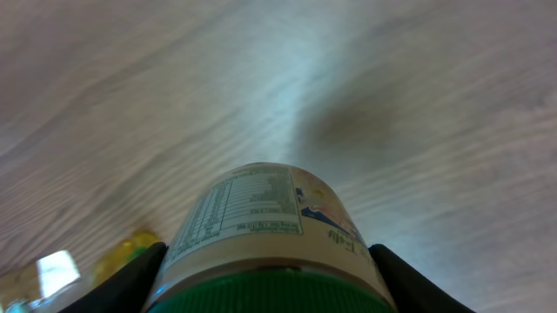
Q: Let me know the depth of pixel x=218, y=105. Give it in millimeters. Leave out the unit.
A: 290
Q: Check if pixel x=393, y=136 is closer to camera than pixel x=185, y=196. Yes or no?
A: yes
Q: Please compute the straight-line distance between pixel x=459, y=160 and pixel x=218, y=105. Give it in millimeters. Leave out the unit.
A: 240
